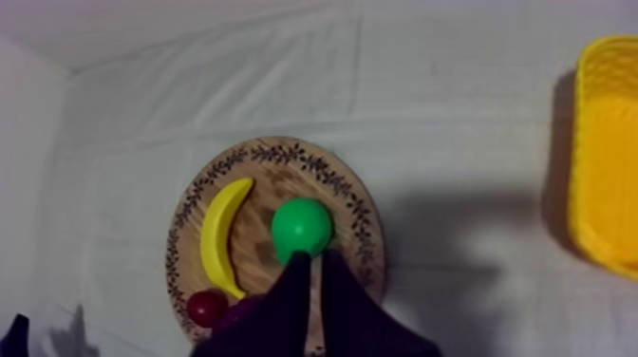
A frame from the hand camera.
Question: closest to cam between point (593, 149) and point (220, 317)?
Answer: point (593, 149)

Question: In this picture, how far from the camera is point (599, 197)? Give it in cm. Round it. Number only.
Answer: 30

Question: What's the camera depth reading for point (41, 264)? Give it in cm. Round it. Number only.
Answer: 63

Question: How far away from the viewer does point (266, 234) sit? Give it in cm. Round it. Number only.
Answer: 43

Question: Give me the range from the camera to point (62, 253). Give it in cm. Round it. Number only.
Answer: 60

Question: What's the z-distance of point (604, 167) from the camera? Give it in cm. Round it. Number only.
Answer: 31

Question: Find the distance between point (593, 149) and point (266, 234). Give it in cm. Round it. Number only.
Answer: 39

